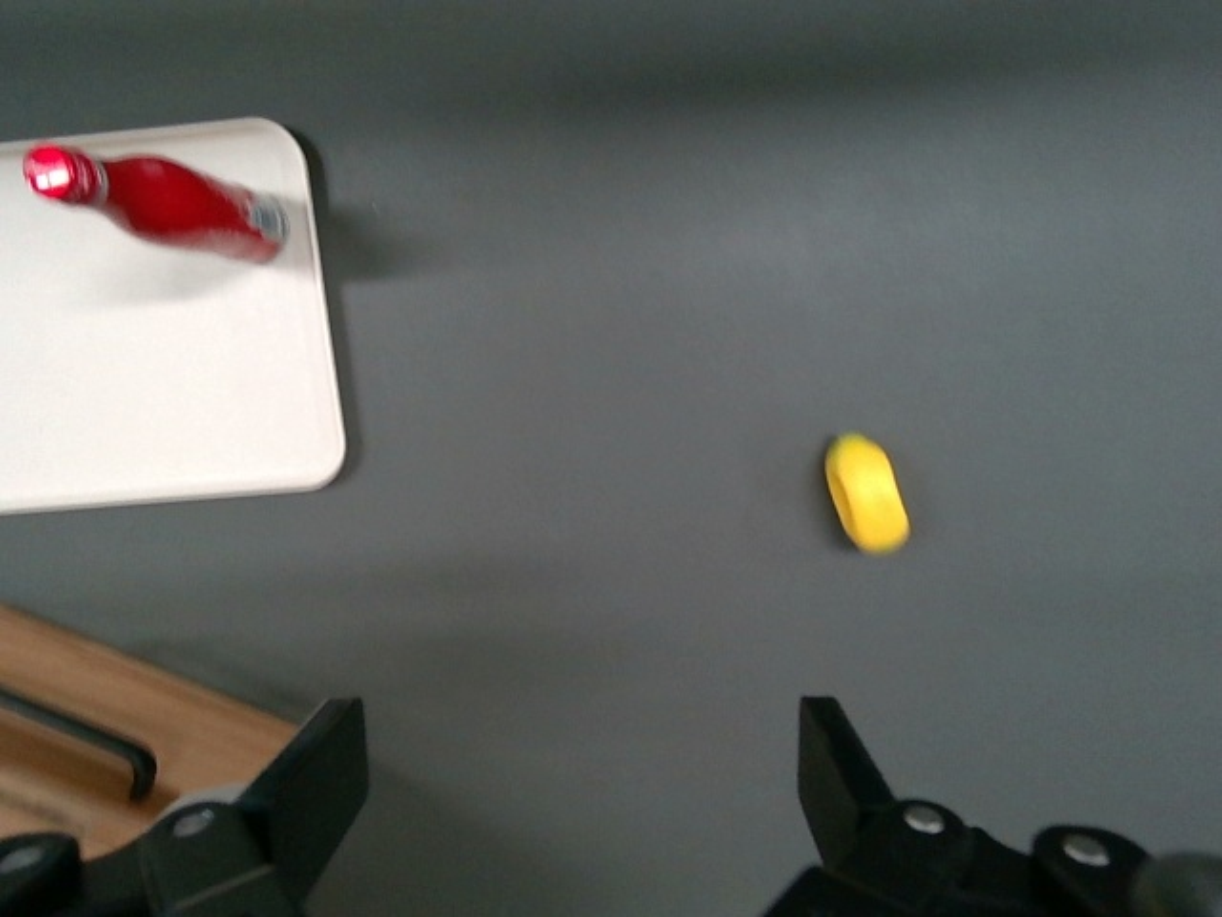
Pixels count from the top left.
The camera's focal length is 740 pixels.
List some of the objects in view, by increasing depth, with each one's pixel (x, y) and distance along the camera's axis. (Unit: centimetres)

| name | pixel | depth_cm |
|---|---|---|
| red bottle | [165, 201] | 41.2 |
| yellow computer mouse | [867, 503] | 51.0 |
| white tray | [132, 369] | 55.4 |

